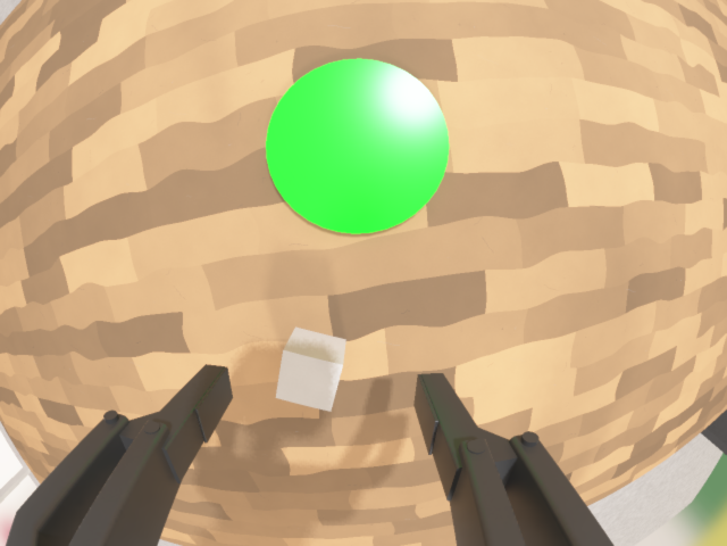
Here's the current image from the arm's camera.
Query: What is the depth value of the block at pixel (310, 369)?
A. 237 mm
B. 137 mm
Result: B
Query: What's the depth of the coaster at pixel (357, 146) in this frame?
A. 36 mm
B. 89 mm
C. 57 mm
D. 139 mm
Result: D
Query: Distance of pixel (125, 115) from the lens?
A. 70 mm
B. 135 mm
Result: B
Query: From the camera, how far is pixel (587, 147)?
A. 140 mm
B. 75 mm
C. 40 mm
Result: A
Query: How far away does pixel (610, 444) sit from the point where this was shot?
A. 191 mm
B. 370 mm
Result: A
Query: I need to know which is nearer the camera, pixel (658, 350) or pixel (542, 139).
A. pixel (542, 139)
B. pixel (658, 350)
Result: A
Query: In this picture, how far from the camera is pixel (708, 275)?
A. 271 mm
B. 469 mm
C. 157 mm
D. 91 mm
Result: C
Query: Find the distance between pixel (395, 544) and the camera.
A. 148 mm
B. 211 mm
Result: B
